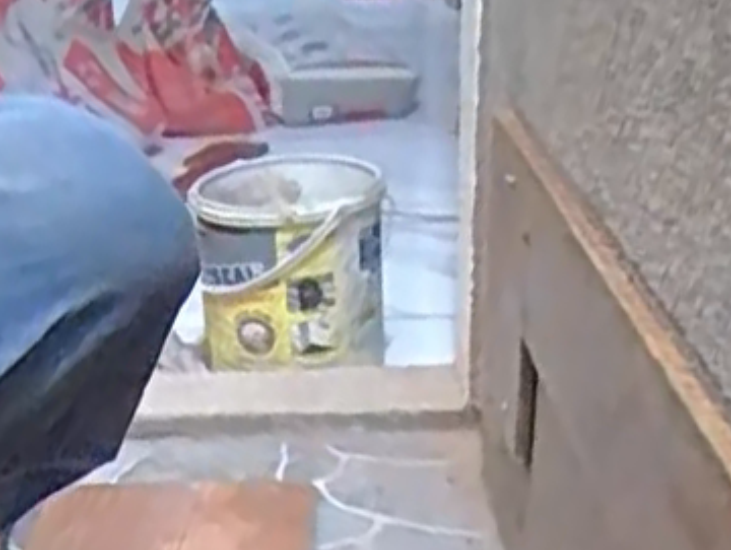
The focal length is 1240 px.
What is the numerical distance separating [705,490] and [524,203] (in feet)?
1.161

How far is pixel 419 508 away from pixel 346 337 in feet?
0.903

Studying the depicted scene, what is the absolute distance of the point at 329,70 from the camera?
2491 mm

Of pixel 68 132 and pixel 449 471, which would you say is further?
pixel 449 471

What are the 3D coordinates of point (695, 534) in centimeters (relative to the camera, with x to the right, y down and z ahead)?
(11.2, 8.8, 43.1)

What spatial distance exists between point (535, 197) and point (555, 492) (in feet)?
0.552

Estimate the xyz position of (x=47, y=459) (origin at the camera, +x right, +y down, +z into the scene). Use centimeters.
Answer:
(-14.0, 8.1, 53.8)

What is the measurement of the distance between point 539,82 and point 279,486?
1.238 ft

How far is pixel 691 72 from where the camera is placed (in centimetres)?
47.4

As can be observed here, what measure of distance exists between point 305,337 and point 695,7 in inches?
27.60

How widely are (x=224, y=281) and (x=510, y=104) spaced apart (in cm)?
39.6

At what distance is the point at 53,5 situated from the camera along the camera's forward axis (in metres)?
1.974

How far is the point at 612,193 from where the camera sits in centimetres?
59.5

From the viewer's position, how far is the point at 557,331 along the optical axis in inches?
25.84

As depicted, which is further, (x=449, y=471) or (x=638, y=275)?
(x=449, y=471)

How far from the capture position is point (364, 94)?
2523mm

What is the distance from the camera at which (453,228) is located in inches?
64.00

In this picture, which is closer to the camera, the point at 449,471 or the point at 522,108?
the point at 522,108

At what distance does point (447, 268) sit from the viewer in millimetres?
1562

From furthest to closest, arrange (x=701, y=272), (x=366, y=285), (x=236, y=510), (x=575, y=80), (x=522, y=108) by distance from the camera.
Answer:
1. (x=366, y=285)
2. (x=236, y=510)
3. (x=522, y=108)
4. (x=575, y=80)
5. (x=701, y=272)

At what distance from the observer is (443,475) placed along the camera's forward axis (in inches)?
38.15

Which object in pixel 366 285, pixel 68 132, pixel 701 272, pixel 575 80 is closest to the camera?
pixel 701 272

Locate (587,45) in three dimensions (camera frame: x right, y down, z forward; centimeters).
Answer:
(11.2, -11.6, 64.3)
